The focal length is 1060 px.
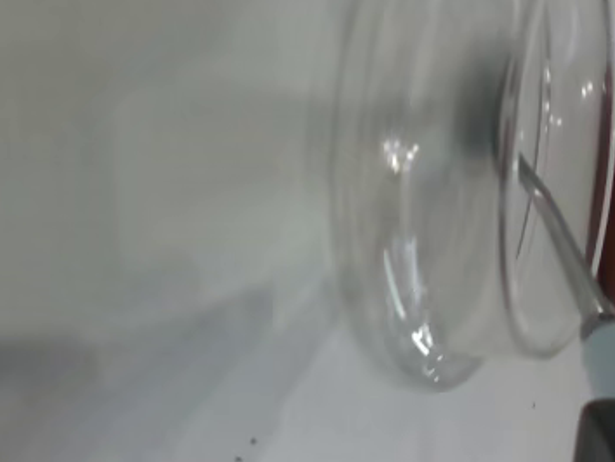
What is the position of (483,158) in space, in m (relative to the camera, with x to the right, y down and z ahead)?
(0.037, -0.015, 0.222)

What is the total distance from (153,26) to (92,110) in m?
0.013

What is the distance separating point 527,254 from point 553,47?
0.051 m

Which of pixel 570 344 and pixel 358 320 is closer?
pixel 358 320

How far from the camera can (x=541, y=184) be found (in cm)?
26.3

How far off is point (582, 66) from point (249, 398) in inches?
7.29

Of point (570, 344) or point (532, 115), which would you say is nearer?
point (532, 115)

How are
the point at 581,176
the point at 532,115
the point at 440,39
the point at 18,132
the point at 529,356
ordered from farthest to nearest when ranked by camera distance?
the point at 581,176
the point at 529,356
the point at 532,115
the point at 440,39
the point at 18,132

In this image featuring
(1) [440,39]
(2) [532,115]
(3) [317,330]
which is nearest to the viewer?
(3) [317,330]

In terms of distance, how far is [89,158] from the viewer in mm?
108

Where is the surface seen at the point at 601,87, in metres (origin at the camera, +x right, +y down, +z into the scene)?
(0.087, -0.043, 0.319)

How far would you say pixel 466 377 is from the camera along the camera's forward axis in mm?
230

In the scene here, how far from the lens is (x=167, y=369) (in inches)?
4.92

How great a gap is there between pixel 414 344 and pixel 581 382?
0.158 m

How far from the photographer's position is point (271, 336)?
148mm

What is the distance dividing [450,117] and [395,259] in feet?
0.109

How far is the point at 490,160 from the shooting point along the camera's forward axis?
8.88 inches

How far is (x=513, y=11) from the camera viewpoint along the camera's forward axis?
0.749 feet

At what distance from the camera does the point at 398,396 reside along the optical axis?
0.196 m

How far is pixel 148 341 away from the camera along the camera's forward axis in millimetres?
121

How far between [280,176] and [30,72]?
51mm

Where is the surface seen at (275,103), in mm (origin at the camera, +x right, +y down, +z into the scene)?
(-4, -17, 141)

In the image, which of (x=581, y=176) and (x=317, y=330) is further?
(x=581, y=176)
